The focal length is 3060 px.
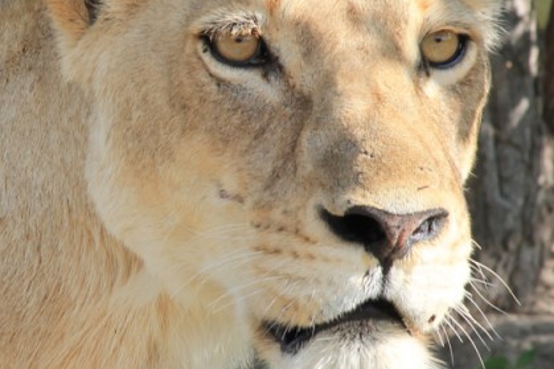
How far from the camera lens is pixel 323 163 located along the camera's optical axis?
214 inches

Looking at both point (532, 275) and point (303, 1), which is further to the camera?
point (532, 275)

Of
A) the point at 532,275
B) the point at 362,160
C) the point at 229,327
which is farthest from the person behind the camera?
the point at 532,275

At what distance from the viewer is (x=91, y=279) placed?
6.29 m

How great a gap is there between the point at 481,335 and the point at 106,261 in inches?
174

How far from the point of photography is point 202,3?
19.8ft

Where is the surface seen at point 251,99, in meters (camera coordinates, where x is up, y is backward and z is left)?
(0.16, -5.78, 0.05)

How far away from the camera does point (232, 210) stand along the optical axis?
5753mm

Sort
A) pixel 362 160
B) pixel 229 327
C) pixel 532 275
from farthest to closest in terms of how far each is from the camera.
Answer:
1. pixel 532 275
2. pixel 229 327
3. pixel 362 160

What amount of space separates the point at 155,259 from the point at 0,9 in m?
0.96

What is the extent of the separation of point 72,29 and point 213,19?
477 mm

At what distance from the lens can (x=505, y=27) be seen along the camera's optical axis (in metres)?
10.6

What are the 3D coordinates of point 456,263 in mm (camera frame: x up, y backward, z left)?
(-144, -5582, -326)

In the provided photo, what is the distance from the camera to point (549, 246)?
438 inches

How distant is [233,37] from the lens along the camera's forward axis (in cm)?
585

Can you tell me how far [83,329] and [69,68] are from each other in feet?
1.78

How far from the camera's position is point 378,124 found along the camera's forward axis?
5535 millimetres

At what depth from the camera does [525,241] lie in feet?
35.3

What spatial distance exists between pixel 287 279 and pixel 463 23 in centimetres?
97

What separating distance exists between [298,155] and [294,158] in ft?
0.08

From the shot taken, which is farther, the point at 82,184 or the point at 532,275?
the point at 532,275

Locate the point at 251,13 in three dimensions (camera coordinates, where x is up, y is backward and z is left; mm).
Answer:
(326, -5847, 48)

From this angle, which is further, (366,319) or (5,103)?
(5,103)
